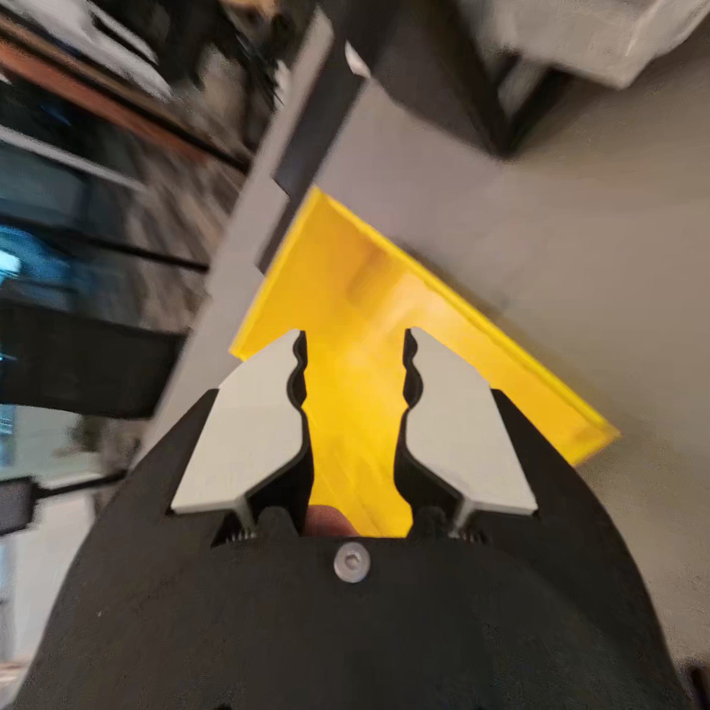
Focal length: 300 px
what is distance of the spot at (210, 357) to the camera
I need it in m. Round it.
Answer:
Approx. 0.64 m
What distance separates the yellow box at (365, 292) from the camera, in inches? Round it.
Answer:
Approx. 14 in
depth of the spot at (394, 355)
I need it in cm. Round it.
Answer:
Approx. 33 cm
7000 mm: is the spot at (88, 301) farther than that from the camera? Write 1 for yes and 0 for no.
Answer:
0
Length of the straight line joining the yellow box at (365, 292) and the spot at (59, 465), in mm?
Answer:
Approx. 5384 mm
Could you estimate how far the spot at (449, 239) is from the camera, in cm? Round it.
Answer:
Approx. 30 cm
